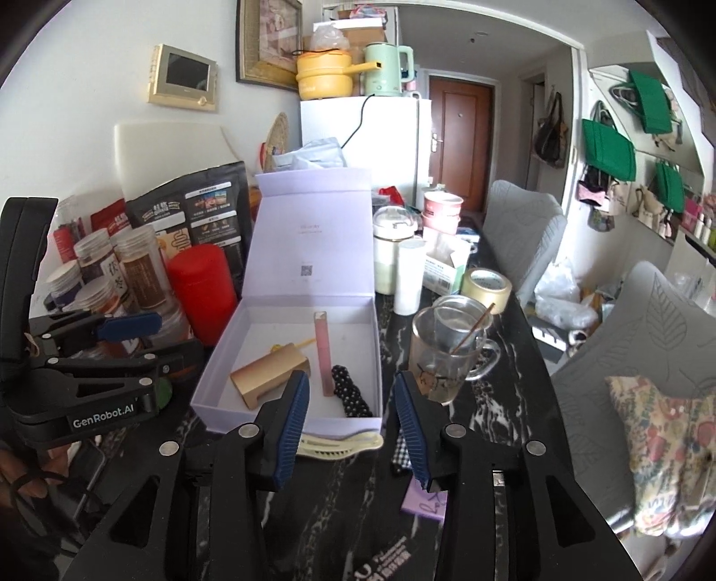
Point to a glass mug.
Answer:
[443,353]

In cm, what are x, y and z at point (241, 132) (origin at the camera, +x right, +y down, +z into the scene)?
(-34.6, -54.2, 68.8)

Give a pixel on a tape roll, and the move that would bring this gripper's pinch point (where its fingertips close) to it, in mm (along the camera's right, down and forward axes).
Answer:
[486, 286], offset (272, -74, 385)

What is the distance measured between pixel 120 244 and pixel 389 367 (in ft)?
1.354

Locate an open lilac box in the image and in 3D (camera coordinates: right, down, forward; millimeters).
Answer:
(224, 420), at (-150, 136, 279)

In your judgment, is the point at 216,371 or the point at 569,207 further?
the point at 569,207

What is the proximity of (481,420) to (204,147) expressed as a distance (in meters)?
0.796

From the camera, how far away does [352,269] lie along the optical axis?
17.75 inches

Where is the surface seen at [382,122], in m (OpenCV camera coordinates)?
(0.113, -0.684, 0.864)

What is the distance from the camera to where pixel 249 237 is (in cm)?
48.4

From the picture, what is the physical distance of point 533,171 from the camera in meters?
2.178

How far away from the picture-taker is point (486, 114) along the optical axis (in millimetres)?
2739

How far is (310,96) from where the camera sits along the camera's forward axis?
2.743 ft

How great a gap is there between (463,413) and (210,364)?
0.339 meters

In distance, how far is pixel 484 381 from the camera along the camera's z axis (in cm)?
36.0

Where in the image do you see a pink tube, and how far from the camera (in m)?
(323, 353), 0.300 m

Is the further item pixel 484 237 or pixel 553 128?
pixel 553 128

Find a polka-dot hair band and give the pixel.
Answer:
(349,393)

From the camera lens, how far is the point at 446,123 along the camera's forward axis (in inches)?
117.92

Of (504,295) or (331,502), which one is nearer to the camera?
(331,502)

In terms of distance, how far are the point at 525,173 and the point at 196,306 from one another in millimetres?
3290

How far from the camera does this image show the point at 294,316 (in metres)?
0.461

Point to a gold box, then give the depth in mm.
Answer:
[269, 371], 335 mm
